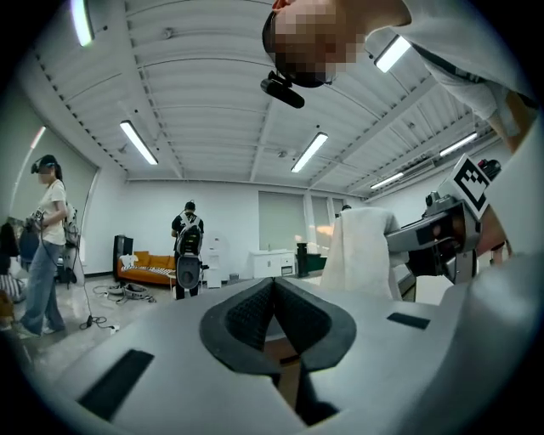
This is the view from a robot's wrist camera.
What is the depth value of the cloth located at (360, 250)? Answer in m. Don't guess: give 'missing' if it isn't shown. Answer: roughly 0.13m
